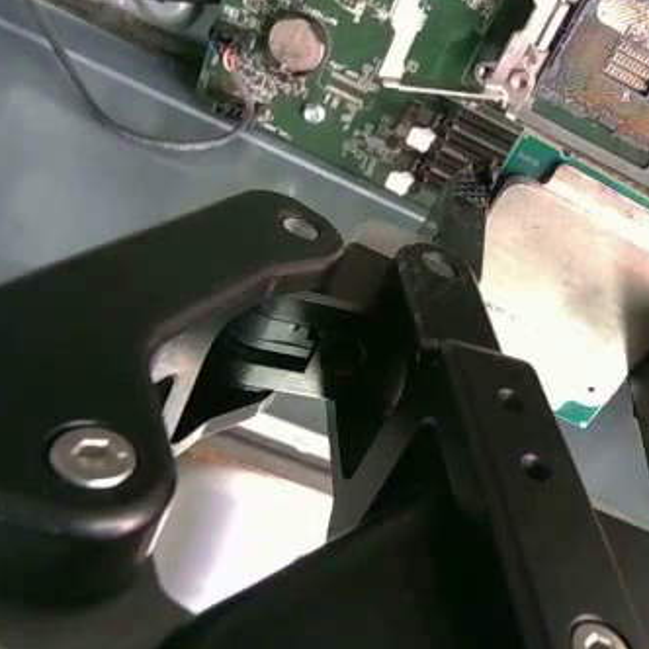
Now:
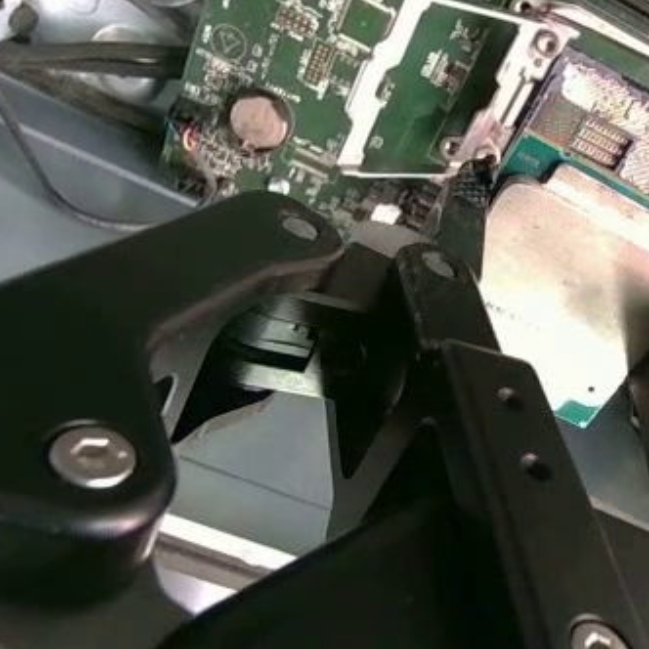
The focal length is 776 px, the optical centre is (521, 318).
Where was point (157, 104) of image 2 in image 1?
[194, 30]
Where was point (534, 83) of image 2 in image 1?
[569, 5]
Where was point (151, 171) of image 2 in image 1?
[189, 96]
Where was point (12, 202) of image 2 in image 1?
[58, 117]
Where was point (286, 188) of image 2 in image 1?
[321, 115]
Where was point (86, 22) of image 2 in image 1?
out of view
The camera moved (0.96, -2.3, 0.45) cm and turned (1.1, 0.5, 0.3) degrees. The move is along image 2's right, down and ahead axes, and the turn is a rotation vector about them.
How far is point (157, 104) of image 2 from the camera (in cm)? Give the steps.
In image 1: (194, 30)
Lens distortion: small
With the camera's turn undone = (194, 30) rotated by (-1.1, -0.5, -0.3) degrees = (187, 48)
Shift in y = 48 − 104 = -56 px
Pixels from centre = 48 − 318 = -270 px
Depth = (focal length × move down − pixels from centre × move ahead) / shift = (776 × (-2.3) − (-270) × 0.45) / (-56) = (-1784.8 − (-121.5)) / (-56) = -1663.3 / (-56) = 29.7 cm
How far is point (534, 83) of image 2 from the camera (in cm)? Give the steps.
In image 1: (569, 5)
Lens distortion: small
With the camera's turn undone = (569, 5) rotated by (-1.1, -0.5, -0.3) degrees = (560, 22)
Shift in y = 22 − 83 = -61 px
Pixels from centre = 22 − 318 = -296 px
Depth = (focal length × move down − pixels from centre × move ahead) / shift = (776 × (-2.3) − (-296) × 0.45) / (-61) = (-1784.8 − (-133.2)) / (-61) = -1651.6 / (-61) = 27.1 cm
